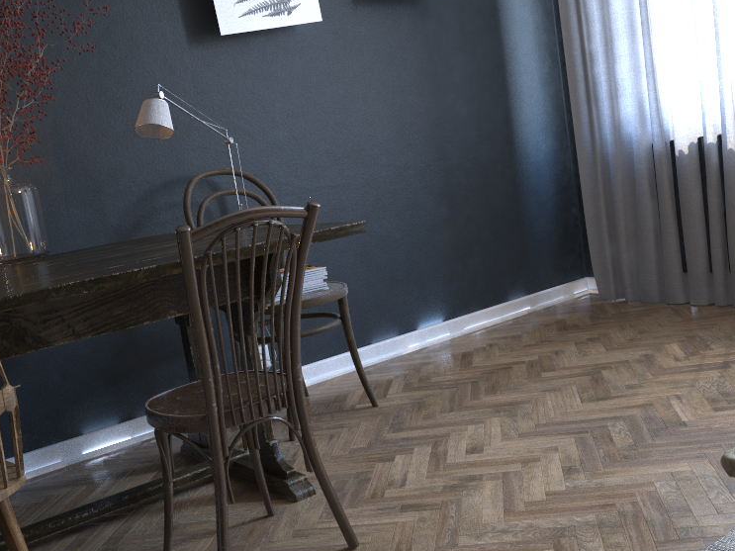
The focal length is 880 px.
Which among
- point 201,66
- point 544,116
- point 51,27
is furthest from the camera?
point 544,116

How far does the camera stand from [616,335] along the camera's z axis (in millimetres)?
3617

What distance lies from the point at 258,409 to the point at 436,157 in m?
2.35

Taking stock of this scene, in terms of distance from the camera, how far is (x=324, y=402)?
10.8ft

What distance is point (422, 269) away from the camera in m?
3.97

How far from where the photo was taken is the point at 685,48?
376 centimetres

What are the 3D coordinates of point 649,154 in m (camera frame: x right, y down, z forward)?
(1.28, -0.55, 4.01)

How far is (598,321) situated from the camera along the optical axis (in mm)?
3931

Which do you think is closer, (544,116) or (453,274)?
(453,274)

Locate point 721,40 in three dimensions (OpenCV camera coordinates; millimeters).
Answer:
(1435, -954, 3575)

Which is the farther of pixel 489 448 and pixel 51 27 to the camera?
pixel 51 27

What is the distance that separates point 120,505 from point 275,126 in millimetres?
1676

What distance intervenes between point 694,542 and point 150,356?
2046 mm

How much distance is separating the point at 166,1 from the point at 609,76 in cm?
203

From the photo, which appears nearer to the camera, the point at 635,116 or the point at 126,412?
the point at 126,412

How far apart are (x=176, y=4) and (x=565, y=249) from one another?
91.7 inches

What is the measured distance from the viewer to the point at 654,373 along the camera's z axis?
3.02m

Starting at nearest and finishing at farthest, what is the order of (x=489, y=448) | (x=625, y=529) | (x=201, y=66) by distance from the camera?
1. (x=625, y=529)
2. (x=489, y=448)
3. (x=201, y=66)

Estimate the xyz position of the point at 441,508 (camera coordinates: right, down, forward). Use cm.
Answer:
(18, 58, 217)

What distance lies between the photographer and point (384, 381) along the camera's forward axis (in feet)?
11.4

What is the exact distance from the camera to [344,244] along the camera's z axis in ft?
12.2

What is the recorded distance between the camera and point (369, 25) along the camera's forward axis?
3771 millimetres

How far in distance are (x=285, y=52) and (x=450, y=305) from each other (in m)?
1.37
